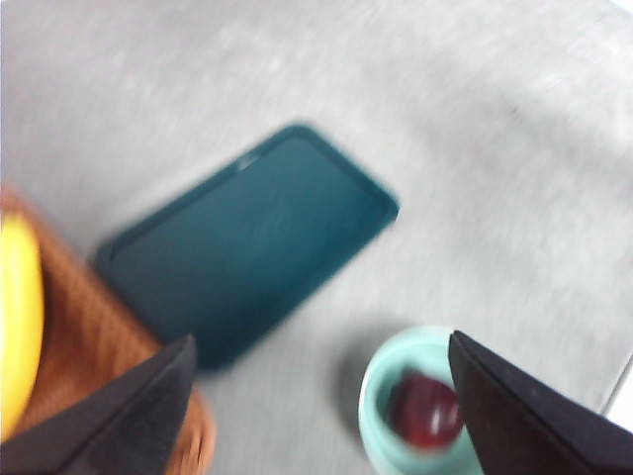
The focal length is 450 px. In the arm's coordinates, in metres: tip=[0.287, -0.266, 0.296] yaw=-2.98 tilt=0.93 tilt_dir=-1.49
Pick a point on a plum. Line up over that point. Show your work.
Plum: pixel (427, 410)
Going straight down, the gripper lands at: (290, 461)
Error right in the image ≈ 0.099 m
Error up in the image ≈ 0.030 m
Image right, in the arm's axes = (cos(yaw), sin(yaw)) = (cos(-2.98), sin(-2.98)) = (-0.987, -0.161)
Image up, in the arm's axes = (-sin(yaw), cos(yaw)) = (0.161, -0.987)
Move = error right × image right + error up × image up = 0.099 × (-0.987, -0.161) + 0.030 × (0.161, -0.987) = (-0.093, -0.046) m
Goal = tip + move = (0.287, -0.266) + (-0.093, -0.046) = (0.194, -0.312) m
Distance to move = √((-0.093)² + (-0.046)²) = 0.104 m
Lined up before moving (within 0.02 m)? 0.104 ≥ 0.02, so no
